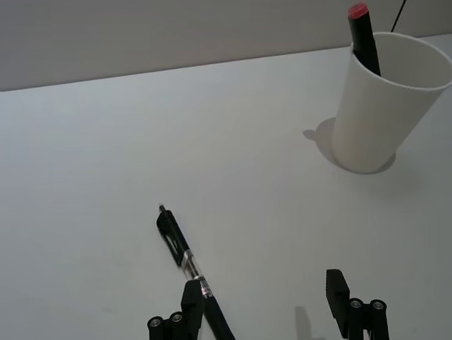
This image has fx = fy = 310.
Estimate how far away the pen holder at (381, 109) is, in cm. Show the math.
True size ≈ 7.5 cm
Edges: (348, 72), (414, 127)
Apparent size = sqrt((414 - 348)^2 + (127 - 72)^2) = 86 px
Distance from the camera = focal length * true size / apparent size = 310 * 7.5 / 86 = 27.0 cm
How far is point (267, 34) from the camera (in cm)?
43.2
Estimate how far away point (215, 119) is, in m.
0.36
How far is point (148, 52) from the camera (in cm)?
38.9
